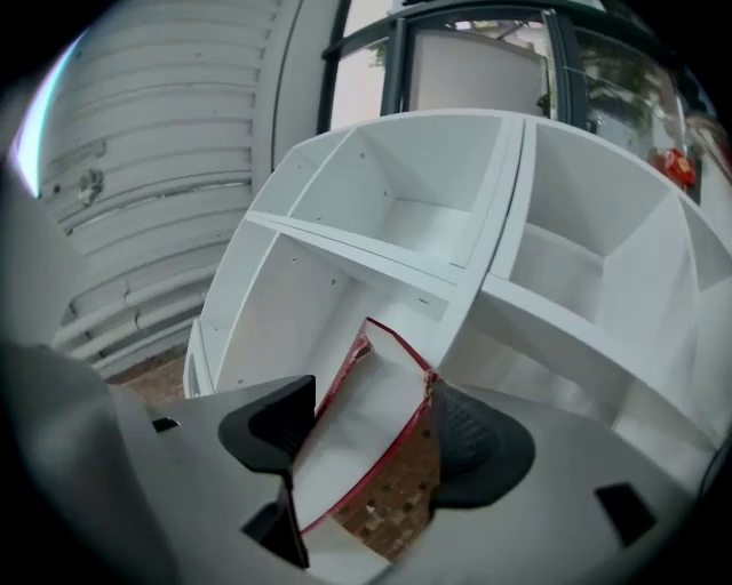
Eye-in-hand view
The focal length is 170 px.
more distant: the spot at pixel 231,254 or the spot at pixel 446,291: spot at pixel 231,254
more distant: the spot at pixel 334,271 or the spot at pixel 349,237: spot at pixel 334,271
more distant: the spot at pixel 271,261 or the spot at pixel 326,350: spot at pixel 326,350
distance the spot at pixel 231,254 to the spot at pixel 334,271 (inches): 15.5
